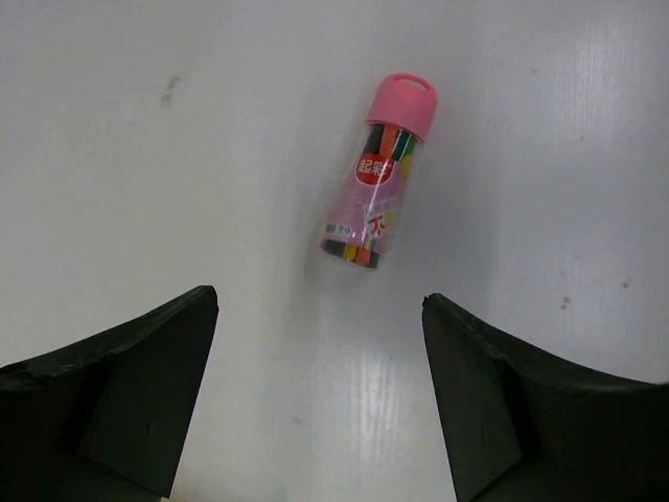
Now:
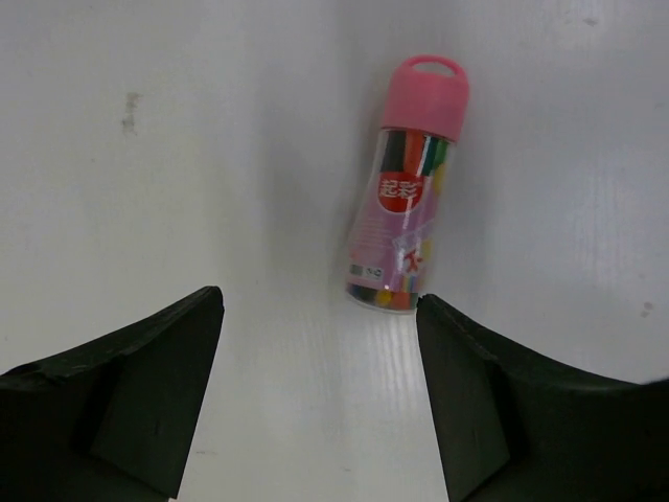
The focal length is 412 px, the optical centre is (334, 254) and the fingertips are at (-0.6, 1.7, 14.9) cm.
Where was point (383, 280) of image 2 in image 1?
[350, 236]
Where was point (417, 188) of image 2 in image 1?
[387, 168]
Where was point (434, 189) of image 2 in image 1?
[401, 173]
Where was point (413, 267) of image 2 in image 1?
[376, 230]
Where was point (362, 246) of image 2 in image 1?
[338, 209]
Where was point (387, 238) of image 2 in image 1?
[358, 204]
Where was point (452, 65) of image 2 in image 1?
[426, 85]
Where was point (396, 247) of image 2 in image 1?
[365, 211]
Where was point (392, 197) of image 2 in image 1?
[367, 172]
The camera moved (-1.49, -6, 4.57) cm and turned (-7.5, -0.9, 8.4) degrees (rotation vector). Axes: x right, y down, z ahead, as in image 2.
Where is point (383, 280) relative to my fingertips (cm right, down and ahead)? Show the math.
Match in image 1: (350, 236)
Lens distortion: small
Corrected for the turn = (350, 236) rotated by (7.5, 0.9, -8.4) degrees = (350, 179)
Disparity in y = 179 - 280 = -101 px
Pixels from centre = 179 - 254 = -75 px
Depth = (focal length * move down - pixels from centre * move ahead) / disparity = (412 * (-6) - (-75) * 4.57) / (-101) = (-2472 - (-342.75)) / (-101) = -2129.25 / (-101) = 21.1 cm
Right of the camera = (x - centre x) * depth / focal length = (383 - 334) * 21.1 / 412 = 2.5 cm
Down from the camera = (y - centre y) * depth / focal length = (280 - 254) * 21.1 / 412 = 1.3 cm
Offset = (right, down, depth) - fingertips = (2.5, 1.3, 21.1) - (-0.6, 1.7, 14.9) = (3.1, -0.4, 6.2) cm
If I closed now, would that point be between the fingertips? no
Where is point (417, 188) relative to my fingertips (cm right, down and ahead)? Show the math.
Match in image 1: (387, 168)
Lens distortion: small
Corrected for the turn = (387, 168) rotated by (7.5, 0.9, -8.4) degrees = (378, 102)
Disparity in y = 102 - 188 = -86 px
Pixels from centre = 102 - 254 = -152 px
Depth = (focal length * move down - pixels from centre * move ahead) / disparity = (412 * (-6) - (-152) * 4.57) / (-86) = (-2472 - (-694.64)) / (-86) = -1777.36 / (-86) = 20.7 cm
Right of the camera = (x - centre x) * depth / focal length = (417 - 334) * 20.7 / 412 = 4.2 cm
Down from the camera = (y - centre y) * depth / focal length = (188 - 254) * 20.7 / 412 = -3.3 cm
Offset = (right, down, depth) - fingertips = (4.2, -3.3, 20.7) - (-0.6, 1.7, 14.9) = (4.8, -5.0, 5.8) cm
If I closed now, would that point be between the fingertips? no
